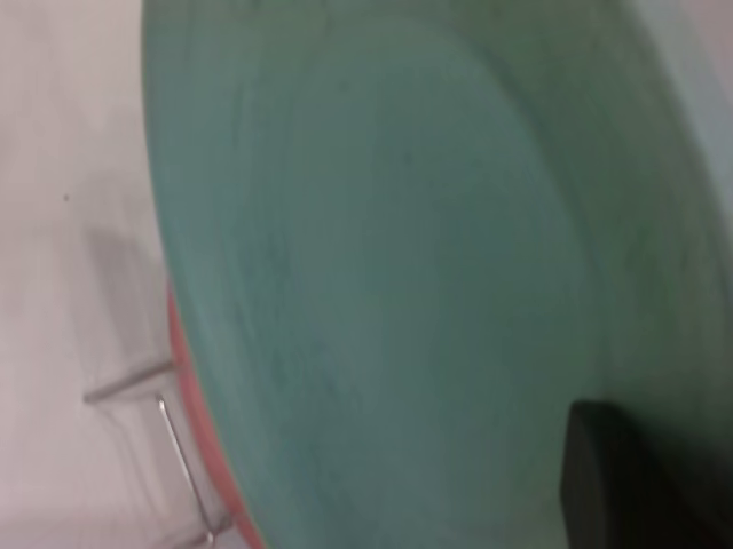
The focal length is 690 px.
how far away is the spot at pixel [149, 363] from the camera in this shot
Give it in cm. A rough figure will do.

36 cm

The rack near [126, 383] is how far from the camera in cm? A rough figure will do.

35 cm

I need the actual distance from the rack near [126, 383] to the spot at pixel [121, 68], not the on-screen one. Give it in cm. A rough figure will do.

18 cm

